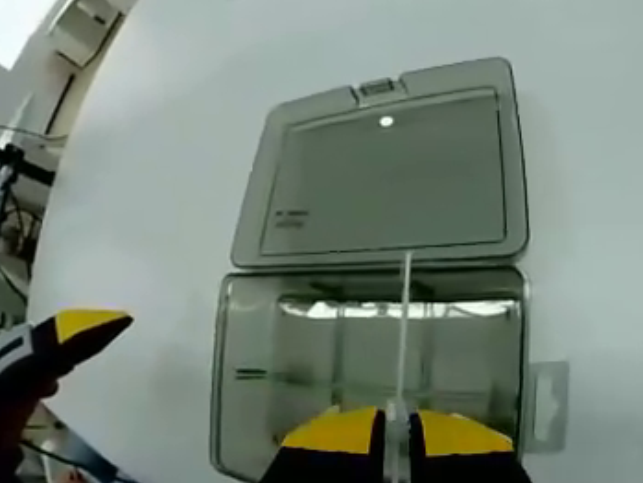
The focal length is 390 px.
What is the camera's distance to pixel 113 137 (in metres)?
0.49

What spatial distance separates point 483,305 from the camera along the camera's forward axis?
17.8 cm

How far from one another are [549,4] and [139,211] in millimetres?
415

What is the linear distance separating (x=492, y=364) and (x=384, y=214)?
0.09m

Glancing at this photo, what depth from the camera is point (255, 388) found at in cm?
22.3

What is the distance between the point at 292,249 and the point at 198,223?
0.13 m

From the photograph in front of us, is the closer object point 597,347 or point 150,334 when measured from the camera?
point 597,347

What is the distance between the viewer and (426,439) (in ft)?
0.29

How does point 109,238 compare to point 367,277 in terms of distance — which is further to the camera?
point 109,238

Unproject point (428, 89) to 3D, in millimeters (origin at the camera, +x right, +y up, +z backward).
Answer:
(58, 87, -203)

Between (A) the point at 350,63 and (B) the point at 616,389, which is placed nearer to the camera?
(B) the point at 616,389

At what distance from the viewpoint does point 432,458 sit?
0.259 ft

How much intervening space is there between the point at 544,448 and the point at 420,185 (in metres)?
0.15

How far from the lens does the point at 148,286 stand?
13.24 inches

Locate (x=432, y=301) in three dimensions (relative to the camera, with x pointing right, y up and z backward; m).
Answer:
(0.056, -0.031, -0.193)

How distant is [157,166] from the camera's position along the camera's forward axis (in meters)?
0.39

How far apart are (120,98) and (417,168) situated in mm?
540

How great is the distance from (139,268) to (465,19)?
1.165 feet

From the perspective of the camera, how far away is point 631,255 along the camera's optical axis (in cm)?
14.3

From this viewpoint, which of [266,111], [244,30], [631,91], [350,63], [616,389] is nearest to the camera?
[616,389]

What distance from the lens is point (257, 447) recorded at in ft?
0.69

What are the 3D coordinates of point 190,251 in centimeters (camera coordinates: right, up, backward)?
(-11.0, -0.8, -31.2)

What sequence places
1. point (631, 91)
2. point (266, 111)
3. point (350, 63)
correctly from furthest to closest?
point (266, 111) > point (350, 63) > point (631, 91)
